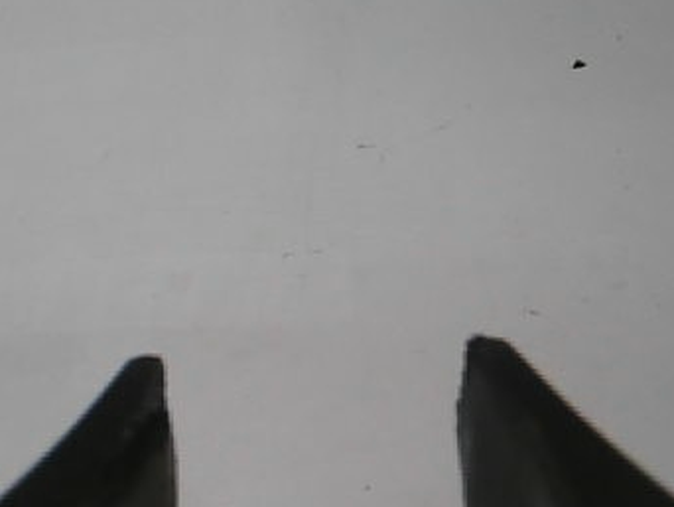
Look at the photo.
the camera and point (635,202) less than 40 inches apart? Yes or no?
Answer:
Yes
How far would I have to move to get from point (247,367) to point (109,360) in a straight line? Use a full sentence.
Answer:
Taking depth into account, point (247,367) and point (109,360) are 2.1 inches apart.
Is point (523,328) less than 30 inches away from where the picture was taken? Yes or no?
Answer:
Yes
